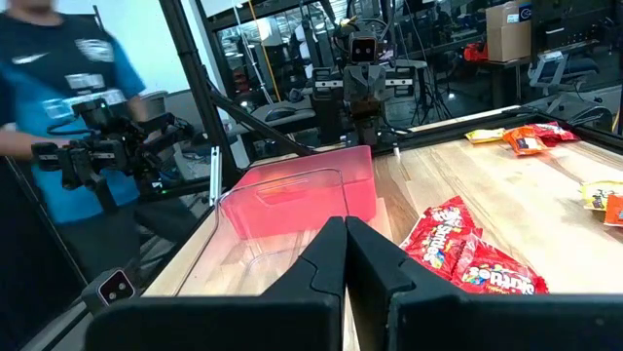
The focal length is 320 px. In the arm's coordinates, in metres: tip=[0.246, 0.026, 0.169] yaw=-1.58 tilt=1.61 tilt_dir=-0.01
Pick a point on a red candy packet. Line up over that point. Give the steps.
Red candy packet: at (490, 273)
Where the gripper would land: below the picture
Offset right in the picture ≈ 0.115 m
Offset up in the picture ≈ 0.150 m
Picture right, in the arm's axes = (cos(yaw), sin(yaw)) = (cos(-1.58), sin(-1.58)) = (-0.009, -1.000)
Picture up, in the arm's axes = (-sin(yaw), cos(yaw)) = (1.000, -0.009)
Move = offset right * picture right + offset up * picture up = 0.115 * (-0.009, -1.000) + 0.150 * (1.000, -0.009) = (0.149, -0.116) m
Goal = tip + move = (0.246, 0.026) + (0.149, -0.116) = (0.395, -0.090) m
Length of the move = sqrt(0.149^2 + (-0.116)^2) = 0.189 m
Already lined up (within 0.02 m)? 0.189 >= 0.02, so no
